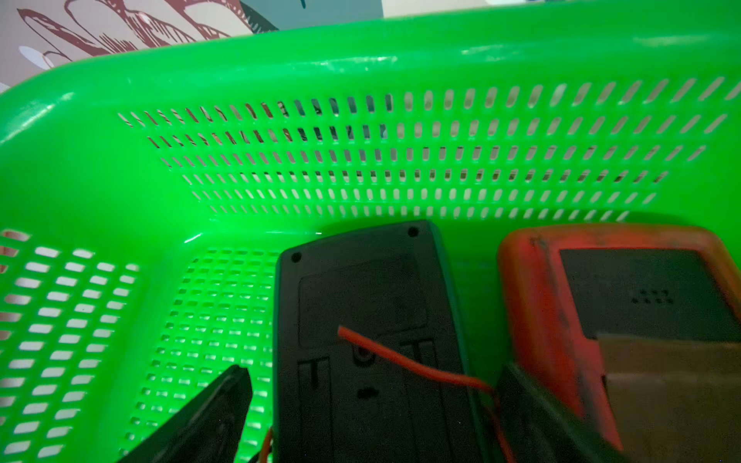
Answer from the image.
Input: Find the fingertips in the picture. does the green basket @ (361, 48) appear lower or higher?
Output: higher
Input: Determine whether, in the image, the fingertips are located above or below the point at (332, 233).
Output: below
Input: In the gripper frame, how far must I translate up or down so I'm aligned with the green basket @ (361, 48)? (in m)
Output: 0.10 meters up
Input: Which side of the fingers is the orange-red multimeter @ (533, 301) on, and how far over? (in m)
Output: 0.06 meters to the right
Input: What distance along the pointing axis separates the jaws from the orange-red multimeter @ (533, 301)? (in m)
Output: 0.02 meters
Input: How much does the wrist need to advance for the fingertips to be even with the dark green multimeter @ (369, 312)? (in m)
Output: 0.02 meters
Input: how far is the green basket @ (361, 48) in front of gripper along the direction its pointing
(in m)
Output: 0.04 meters
